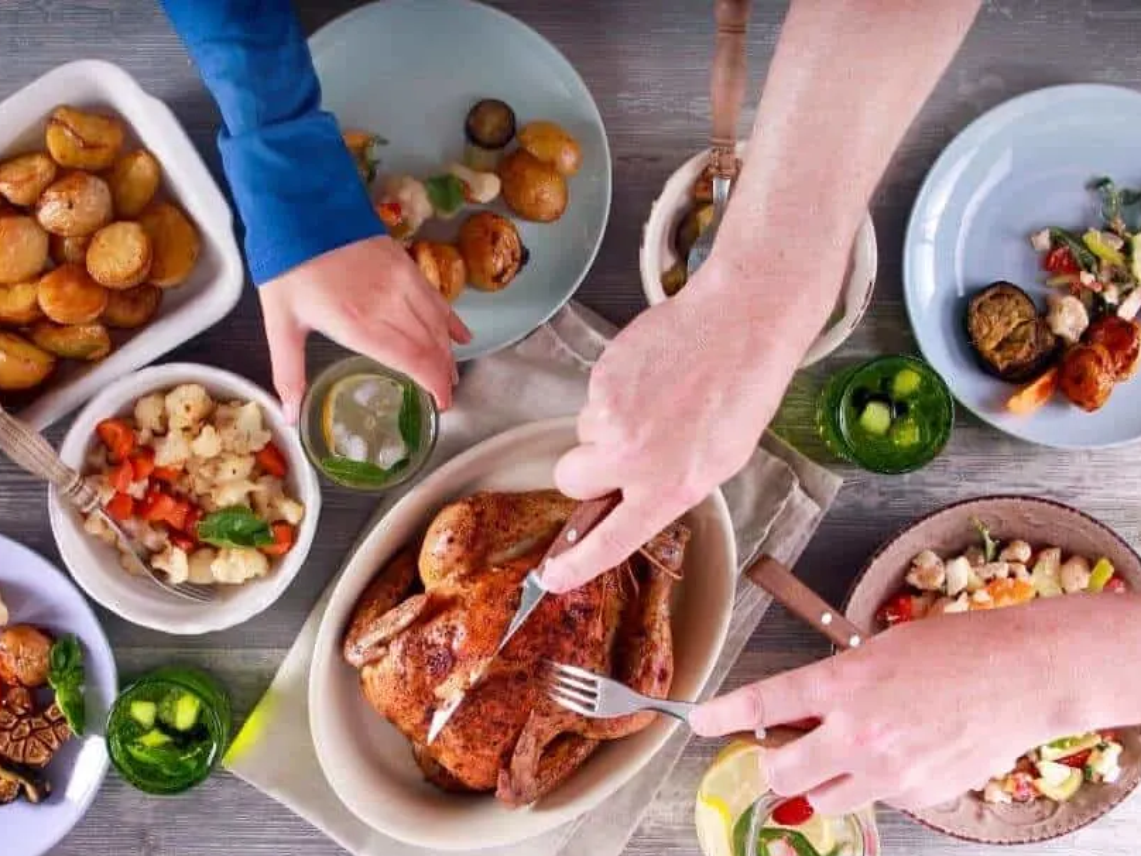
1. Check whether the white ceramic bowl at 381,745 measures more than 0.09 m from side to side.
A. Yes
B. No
A. Yes
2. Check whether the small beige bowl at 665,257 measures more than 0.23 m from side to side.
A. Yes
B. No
B. No
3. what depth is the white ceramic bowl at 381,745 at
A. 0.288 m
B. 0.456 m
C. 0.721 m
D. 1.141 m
D. 1.141 m
